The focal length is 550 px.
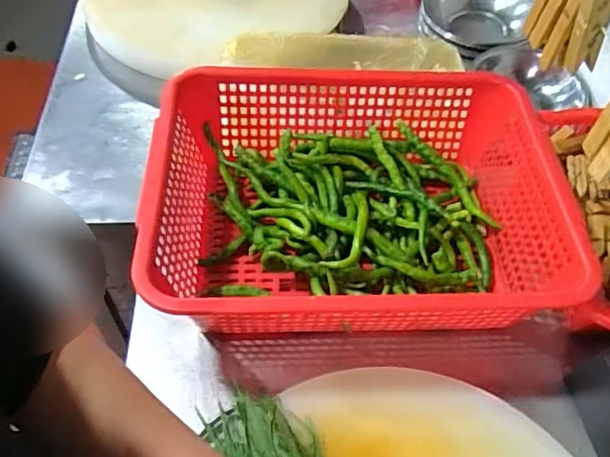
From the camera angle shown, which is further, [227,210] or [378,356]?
[227,210]

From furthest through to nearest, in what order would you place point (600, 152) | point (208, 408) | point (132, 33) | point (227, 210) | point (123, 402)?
point (132, 33) → point (227, 210) → point (208, 408) → point (123, 402) → point (600, 152)

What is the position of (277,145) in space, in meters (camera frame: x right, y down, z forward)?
(-0.032, -0.098, 0.654)

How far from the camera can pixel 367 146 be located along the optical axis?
629 millimetres

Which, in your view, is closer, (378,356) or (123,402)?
(123,402)

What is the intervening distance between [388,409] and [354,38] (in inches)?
22.37

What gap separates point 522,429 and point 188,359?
30.6 cm

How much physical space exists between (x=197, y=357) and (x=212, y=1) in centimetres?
71.2

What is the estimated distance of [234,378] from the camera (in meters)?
0.512

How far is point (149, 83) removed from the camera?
3.018 ft

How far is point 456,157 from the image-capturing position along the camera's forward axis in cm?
68.1

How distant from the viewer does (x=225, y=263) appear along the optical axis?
0.582m

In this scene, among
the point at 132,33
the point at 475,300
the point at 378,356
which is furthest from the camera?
the point at 132,33

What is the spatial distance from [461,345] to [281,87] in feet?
1.094

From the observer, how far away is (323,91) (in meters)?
0.617

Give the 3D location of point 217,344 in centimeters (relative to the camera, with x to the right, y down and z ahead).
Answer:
(-8.5, 11.3, 53.6)

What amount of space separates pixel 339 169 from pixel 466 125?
0.165m

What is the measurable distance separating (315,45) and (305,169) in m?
0.310

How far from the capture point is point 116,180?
31.39 inches

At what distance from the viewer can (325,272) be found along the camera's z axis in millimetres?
527

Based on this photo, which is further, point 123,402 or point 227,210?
point 227,210

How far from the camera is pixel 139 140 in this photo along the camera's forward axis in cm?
81.9

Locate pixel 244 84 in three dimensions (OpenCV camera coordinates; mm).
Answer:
(-66, -157, 606)
